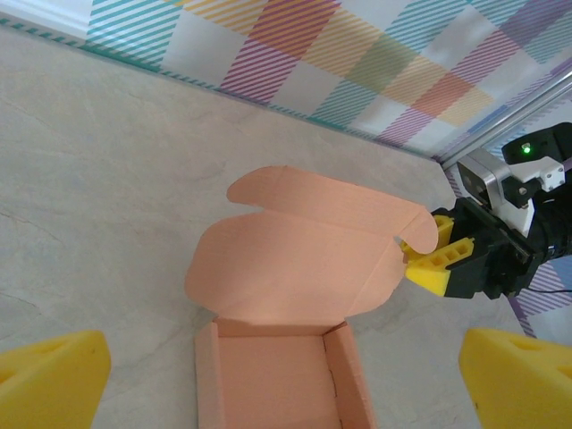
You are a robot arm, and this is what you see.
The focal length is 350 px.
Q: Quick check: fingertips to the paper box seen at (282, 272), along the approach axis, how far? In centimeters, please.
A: Around 17.2 cm
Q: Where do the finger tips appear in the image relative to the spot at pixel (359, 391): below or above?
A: Above
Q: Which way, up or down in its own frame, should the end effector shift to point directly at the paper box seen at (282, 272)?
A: Down
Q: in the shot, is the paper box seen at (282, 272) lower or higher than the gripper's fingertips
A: Higher
